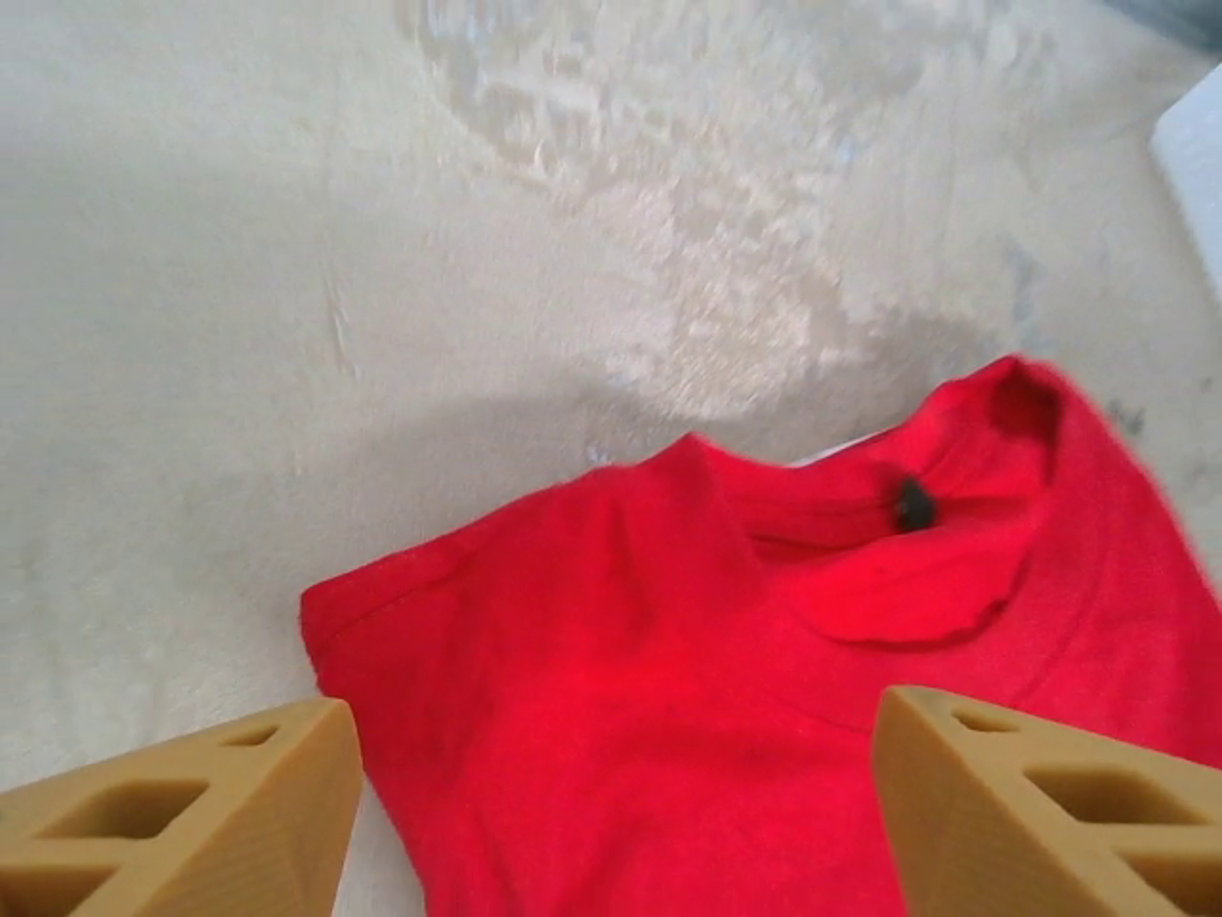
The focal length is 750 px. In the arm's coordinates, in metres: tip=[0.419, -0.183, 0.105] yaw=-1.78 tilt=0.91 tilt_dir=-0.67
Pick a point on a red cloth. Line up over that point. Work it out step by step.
Red cloth: pixel (613, 686)
Where the gripper would land: (466, 717)
Error right in the image ≈ 0.029 m
Error up in the image ≈ 0.006 m
Image right, in the arm's axes = (cos(yaw), sin(yaw)) = (cos(-1.78), sin(-1.78)) = (-0.208, -0.978)
Image up, in the arm's axes = (-sin(yaw), cos(yaw)) = (0.978, -0.208)
Move = error right · image right + error up · image up = 0.029 · (-0.208, -0.978) + 0.006 · (0.978, -0.208) = (0.000, -0.030) m
New position = tip + move = (0.419, -0.183) + (0.000, -0.030) = (0.419, -0.213) m
Length of the move = √(0.000² + (-0.030)²) = 0.030 m
Lined up already (within 0.02 m)? 0.030 ≥ 0.02, so no
